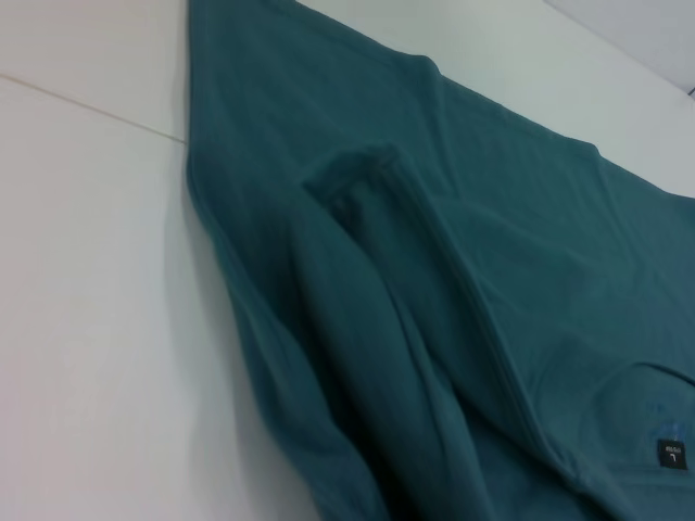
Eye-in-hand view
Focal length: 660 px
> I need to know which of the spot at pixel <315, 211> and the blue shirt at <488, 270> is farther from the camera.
The blue shirt at <488, 270> is further away.
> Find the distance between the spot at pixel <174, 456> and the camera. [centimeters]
It's about 20.3 centimetres away.
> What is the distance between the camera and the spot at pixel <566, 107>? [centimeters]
The camera is 65.2 centimetres from the spot at pixel <566, 107>.
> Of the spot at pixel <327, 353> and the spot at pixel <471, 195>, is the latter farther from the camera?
yep
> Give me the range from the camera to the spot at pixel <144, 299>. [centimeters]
The spot at pixel <144, 299> sits about 23.4 centimetres away.
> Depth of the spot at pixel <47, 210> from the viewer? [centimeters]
About 23.7 centimetres from the camera.
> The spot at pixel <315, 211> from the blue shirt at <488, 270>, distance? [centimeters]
About 11.8 centimetres.
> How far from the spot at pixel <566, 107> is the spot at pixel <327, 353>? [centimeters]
The distance is about 48.7 centimetres.
